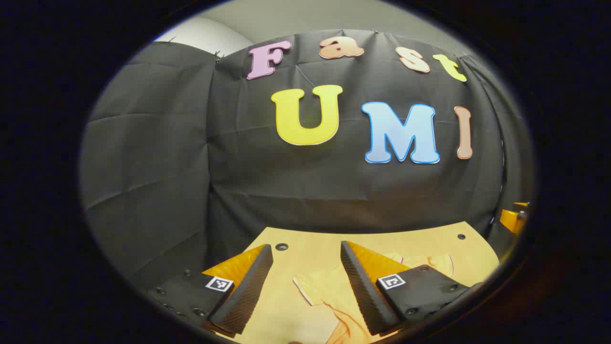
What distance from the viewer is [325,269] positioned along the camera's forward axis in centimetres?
46.6

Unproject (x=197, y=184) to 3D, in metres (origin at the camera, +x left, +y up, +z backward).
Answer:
(0.690, -0.065, -0.796)

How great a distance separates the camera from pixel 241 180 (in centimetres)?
87.5

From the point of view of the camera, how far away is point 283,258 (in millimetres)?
538

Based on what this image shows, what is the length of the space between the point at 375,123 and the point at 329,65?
49.2cm

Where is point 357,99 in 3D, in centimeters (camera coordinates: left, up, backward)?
(-26.3, 43.8, -66.0)

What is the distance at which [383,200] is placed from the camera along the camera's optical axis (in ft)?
2.20

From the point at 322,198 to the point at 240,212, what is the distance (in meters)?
0.54

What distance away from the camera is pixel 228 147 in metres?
0.87

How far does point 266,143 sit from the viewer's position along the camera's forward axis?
80.8 centimetres

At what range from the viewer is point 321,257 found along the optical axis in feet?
1.77

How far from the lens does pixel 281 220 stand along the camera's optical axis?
2.733 feet

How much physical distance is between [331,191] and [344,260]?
0.63 metres

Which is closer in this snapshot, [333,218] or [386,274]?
[386,274]

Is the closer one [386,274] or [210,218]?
[386,274]

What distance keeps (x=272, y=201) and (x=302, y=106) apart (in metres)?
0.62

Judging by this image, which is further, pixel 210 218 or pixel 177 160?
pixel 210 218

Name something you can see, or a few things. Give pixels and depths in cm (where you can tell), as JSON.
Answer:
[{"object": "table", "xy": [382, 238], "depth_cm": 61.1}, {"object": "shirt", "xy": [329, 292]}]
